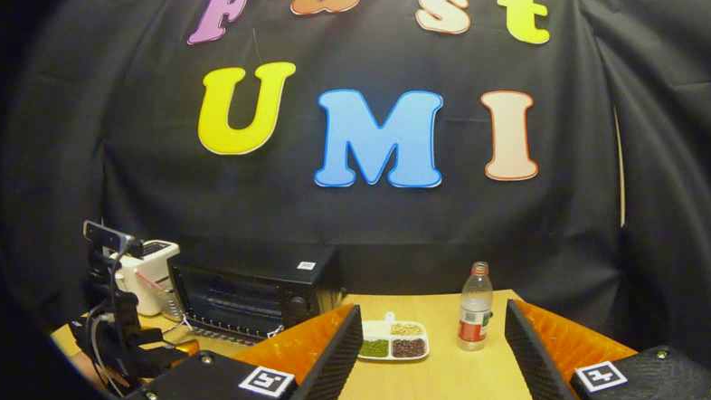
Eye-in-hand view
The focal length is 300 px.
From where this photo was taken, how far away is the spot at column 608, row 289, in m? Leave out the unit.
0.671
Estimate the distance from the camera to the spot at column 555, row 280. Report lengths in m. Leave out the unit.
0.727
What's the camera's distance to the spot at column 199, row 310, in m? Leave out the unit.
0.565
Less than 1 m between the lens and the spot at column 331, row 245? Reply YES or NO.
YES
